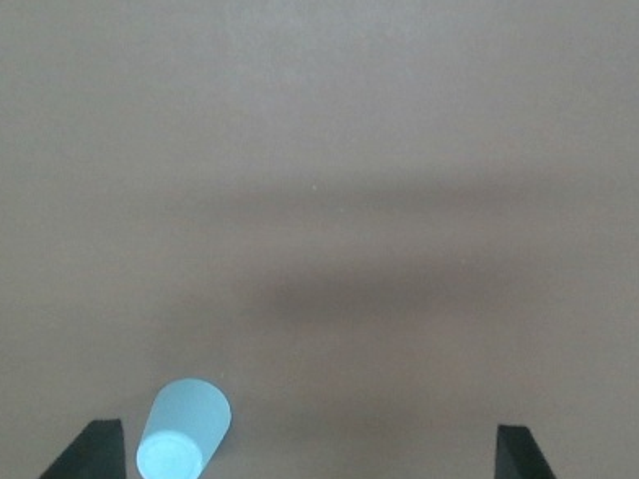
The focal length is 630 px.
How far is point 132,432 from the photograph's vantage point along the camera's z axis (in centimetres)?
63.8

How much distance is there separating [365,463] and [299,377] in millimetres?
115

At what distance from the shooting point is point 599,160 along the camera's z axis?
21.90 inches

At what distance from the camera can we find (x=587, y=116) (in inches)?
21.53

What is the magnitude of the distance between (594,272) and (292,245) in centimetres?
28.5

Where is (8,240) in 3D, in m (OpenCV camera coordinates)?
(-0.283, 0.000, 0.593)

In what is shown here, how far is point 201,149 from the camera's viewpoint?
22.27 inches

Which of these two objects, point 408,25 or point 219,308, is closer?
point 408,25

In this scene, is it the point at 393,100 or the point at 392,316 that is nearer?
the point at 393,100

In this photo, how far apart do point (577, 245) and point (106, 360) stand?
1.506 ft

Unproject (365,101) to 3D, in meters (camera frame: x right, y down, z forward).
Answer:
(0.041, -0.122, 0.551)

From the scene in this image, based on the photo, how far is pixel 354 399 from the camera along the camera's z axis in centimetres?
62.2

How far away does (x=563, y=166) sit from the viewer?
0.56m

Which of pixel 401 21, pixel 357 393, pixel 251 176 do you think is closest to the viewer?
pixel 401 21

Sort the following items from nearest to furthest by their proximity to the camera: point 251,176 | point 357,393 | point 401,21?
point 401,21
point 251,176
point 357,393

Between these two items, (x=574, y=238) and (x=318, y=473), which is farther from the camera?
(x=318, y=473)

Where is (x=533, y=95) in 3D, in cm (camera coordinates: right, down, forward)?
(19.1, -12.8, 54.4)

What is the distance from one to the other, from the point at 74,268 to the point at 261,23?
0.28 metres

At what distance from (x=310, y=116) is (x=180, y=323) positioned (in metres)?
0.23

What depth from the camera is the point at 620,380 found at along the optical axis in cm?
60.8

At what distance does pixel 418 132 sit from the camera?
556 millimetres

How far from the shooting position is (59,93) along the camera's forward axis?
0.56 m

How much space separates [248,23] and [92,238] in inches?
9.50
